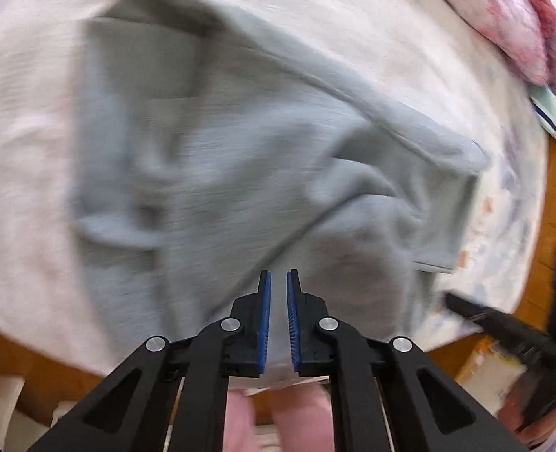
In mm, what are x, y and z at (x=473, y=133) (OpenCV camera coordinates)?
(365, -171, 319)

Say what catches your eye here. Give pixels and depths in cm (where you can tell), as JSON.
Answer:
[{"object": "grey sweatshirt", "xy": [238, 153], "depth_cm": 21.1}, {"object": "pale patterned cloth", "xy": [12, 153]}]

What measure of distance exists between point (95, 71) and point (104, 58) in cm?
1.6

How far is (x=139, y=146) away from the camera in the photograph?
0.19m

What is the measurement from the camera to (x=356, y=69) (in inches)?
8.80

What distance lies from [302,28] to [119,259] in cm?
31.5

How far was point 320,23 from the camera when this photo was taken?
199 mm

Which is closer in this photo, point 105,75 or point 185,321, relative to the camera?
point 105,75

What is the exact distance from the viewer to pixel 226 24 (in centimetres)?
16.5

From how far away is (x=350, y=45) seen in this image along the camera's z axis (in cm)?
21.4

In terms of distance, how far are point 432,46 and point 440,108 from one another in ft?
0.37

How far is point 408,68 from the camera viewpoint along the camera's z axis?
243 mm

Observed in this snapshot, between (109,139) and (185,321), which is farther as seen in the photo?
(185,321)

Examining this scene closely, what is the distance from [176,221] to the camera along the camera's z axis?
0.718 ft

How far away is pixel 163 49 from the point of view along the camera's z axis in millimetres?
167

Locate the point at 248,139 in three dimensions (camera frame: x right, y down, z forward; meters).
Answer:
(-0.027, -0.079, 0.211)

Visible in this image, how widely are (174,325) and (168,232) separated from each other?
112 mm
